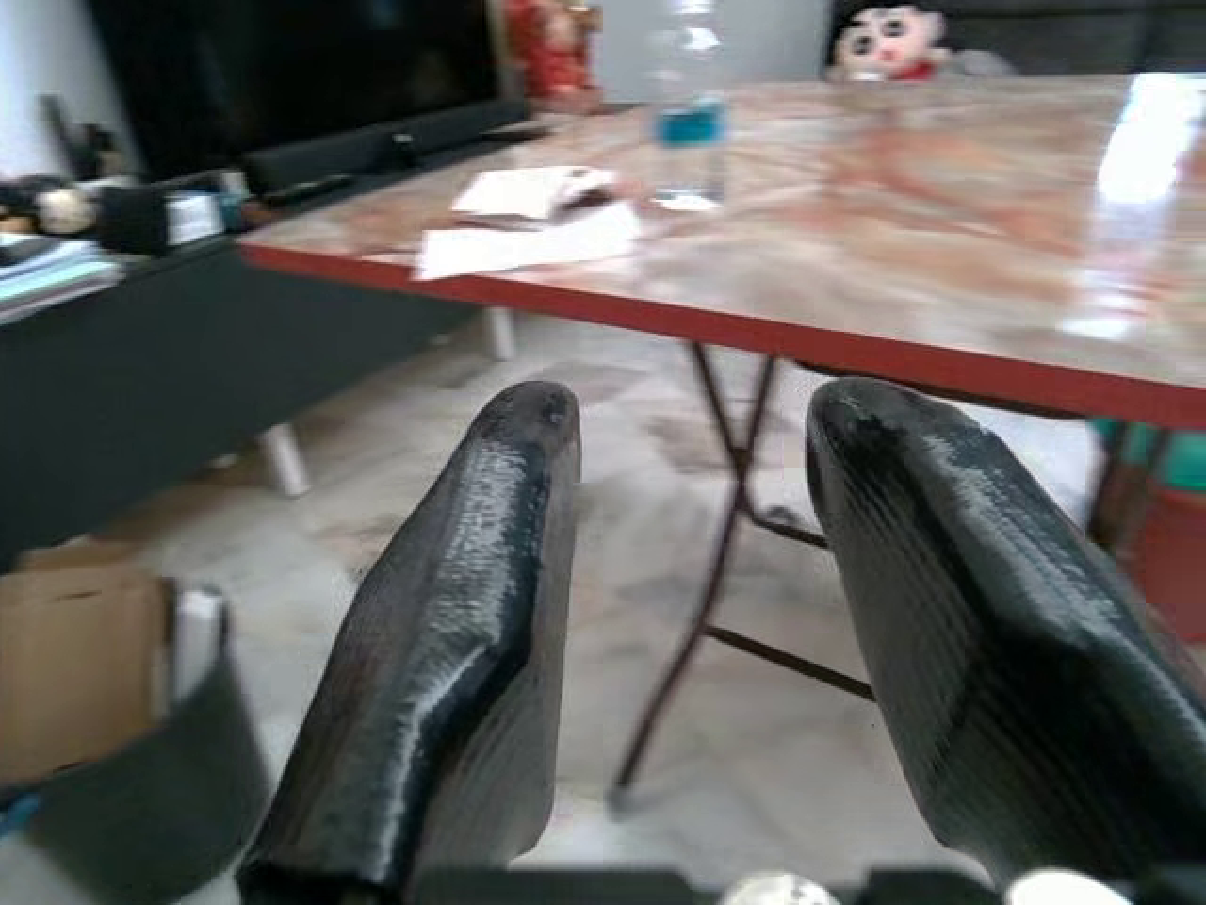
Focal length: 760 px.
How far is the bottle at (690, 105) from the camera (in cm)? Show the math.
Real span: about 4.5 cm
Endpoints: (656, 105), (724, 105)
Apparent span = 724 - 656 = 68 px
Distance from the camera = focal length * real span / apparent span = 760 * 4.5 / 68 = 50.3 cm
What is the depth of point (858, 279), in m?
0.381
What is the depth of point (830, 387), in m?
0.092
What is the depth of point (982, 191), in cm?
49.9
